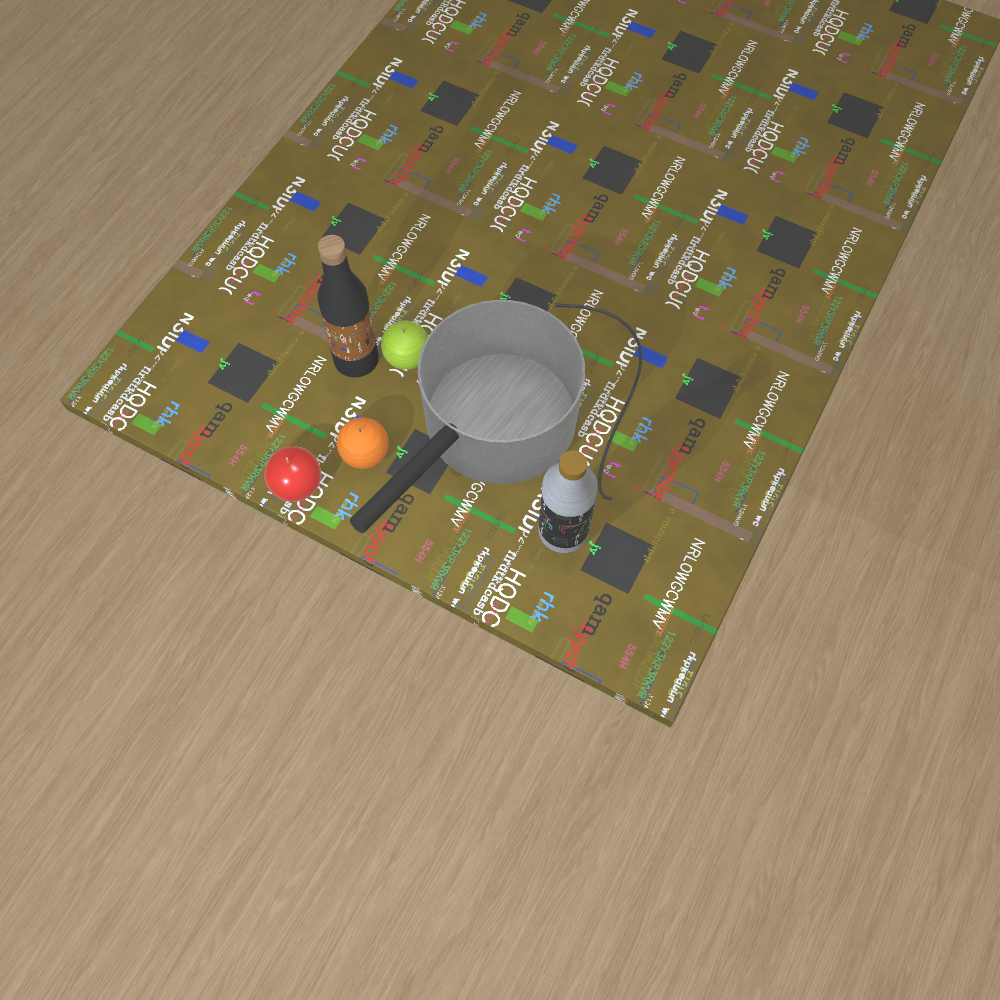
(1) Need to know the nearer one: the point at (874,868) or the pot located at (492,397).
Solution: the pot located at (492,397)
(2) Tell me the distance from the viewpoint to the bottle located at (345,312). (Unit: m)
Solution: 1.24 m
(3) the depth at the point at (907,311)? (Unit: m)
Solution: 2.48 m
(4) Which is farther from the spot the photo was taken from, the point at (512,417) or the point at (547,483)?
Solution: the point at (512,417)
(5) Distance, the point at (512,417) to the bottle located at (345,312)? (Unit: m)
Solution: 0.25 m
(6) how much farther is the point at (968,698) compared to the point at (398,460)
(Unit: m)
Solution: 0.77 m
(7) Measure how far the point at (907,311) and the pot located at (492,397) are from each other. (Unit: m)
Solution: 1.53 m
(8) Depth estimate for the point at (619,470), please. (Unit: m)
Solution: 1.31 m
